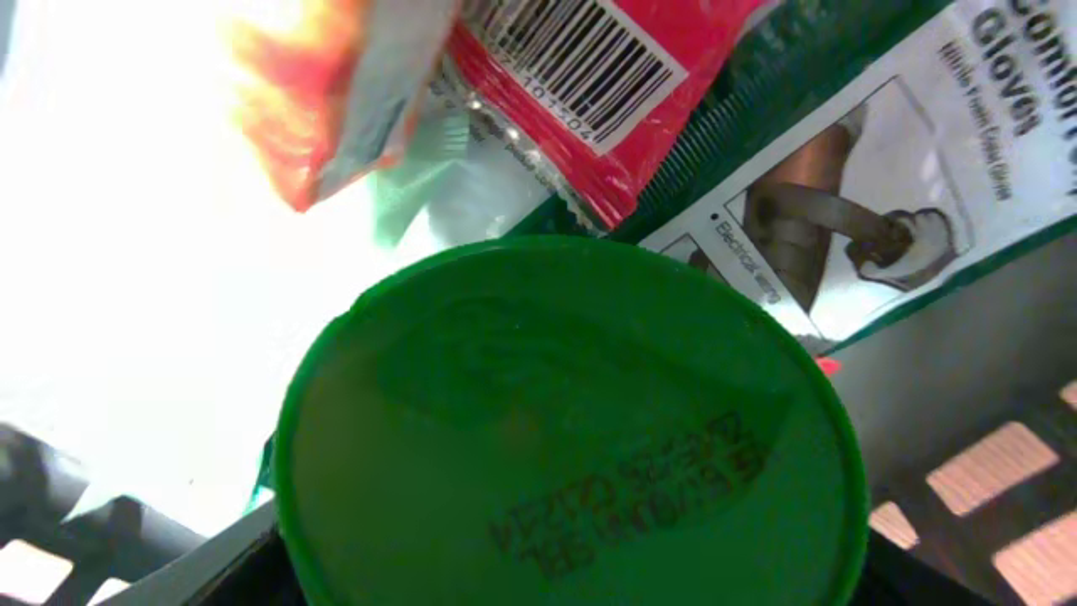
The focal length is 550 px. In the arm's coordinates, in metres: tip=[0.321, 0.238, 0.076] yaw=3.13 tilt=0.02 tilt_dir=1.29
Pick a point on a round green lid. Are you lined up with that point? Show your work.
Round green lid: at (572, 440)
Spot straight below the gripper: (538, 409)
Gap right in the picture ~ 0.005 m
Gap up in the picture ~ 0.029 m, ignoring height (the point only appears below the landing spot because of the viewpoint)
Picture right, in the arm's axes = (cos(yaw), sin(yaw)) = (cos(3.13), sin(3.13)) = (-1.000, 0.012)
Picture up, in the arm's axes = (-sin(yaw), cos(yaw)) = (-0.012, -1.000)
Move = gap right * picture right + gap up * picture up = 0.005 * (-1.000, 0.012) + 0.029 * (-0.012, -1.000) = (-0.005, -0.029) m
Goal = tip + move = (0.321, 0.238) + (-0.005, -0.029) = (0.316, 0.209) m
Length of the move = sqrt((-0.005)**2 + (-0.029)**2) = 0.029 m
Lined up (within 0.02 m)? 0.029 >= 0.02, so no
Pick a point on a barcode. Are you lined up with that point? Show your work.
Barcode: at (579, 61)
Spot straight below the gripper: (538, 409)
Gap right in the picture ~ 0.006 m
Gap up in the picture ~ 0.068 m
Picture right, in the arm's axes = (cos(yaw), sin(yaw)) = (cos(3.13), sin(3.13)) = (-1.000, 0.012)
Picture up, in the arm's axes = (-sin(yaw), cos(yaw)) = (-0.012, -1.000)
Move = gap right * picture right + gap up * picture up = 0.006 * (-1.000, 0.012) + 0.068 * (-0.012, -1.000) = (-0.007, -0.068) m
Goal = tip + move = (0.321, 0.238) + (-0.007, -0.068) = (0.314, 0.170) m
Length of the move = sqrt((-0.007)**2 + (-0.068)**2) = 0.068 m
Lined up (within 0.02 m)? 0.068 >= 0.02, so no
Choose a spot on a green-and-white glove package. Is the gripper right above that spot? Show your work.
Green-and-white glove package: at (875, 186)
Spot straight below the gripper: (538, 409)
Gap right in the picture ~ 0.068 m
Gap up in the picture ~ 0.045 m
Picture right, in the arm's axes = (cos(yaw), sin(yaw)) = (cos(3.13), sin(3.13)) = (-1.000, 0.012)
Picture up, in the arm's axes = (-sin(yaw), cos(yaw)) = (-0.012, -1.000)
Move = gap right * picture right + gap up * picture up = 0.068 * (-1.000, 0.012) + 0.045 * (-0.012, -1.000) = (-0.069, -0.044) m
Goal = tip + move = (0.321, 0.238) + (-0.069, -0.044) = (0.252, 0.194) m
Length of the move = sqrt((-0.069)**2 + (-0.044)**2) = 0.082 m
Lined up (within 0.02 m)? 0.082 >= 0.02, so no
